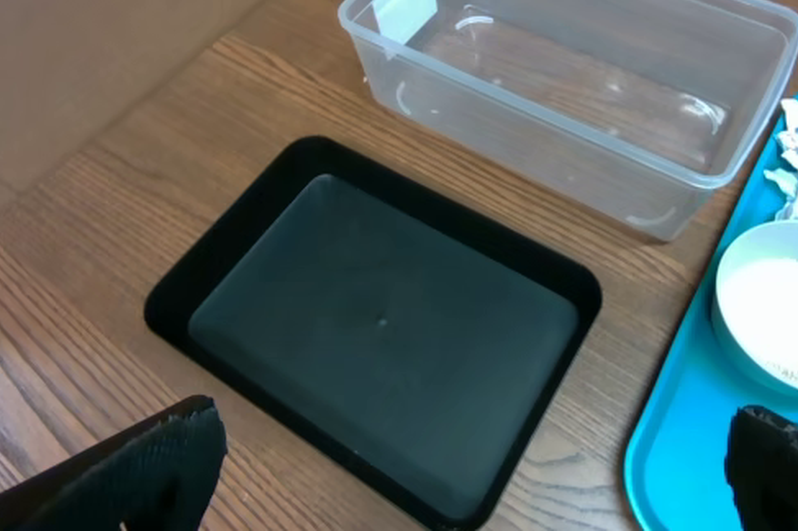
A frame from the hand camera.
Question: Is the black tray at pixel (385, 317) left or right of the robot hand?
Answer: left

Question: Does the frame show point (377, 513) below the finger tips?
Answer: yes

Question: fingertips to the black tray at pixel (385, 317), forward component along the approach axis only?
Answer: about 0.254 m

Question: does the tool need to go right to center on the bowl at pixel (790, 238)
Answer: yes

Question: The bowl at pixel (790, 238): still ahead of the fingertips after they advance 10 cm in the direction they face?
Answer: yes

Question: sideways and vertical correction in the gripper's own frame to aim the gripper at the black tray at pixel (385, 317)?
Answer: 0.067 m to the left; 0.152 m down

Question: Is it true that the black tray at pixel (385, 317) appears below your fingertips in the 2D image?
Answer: no

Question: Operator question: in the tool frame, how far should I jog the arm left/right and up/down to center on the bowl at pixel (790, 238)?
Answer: 0.218 m to the right; 0.091 m down

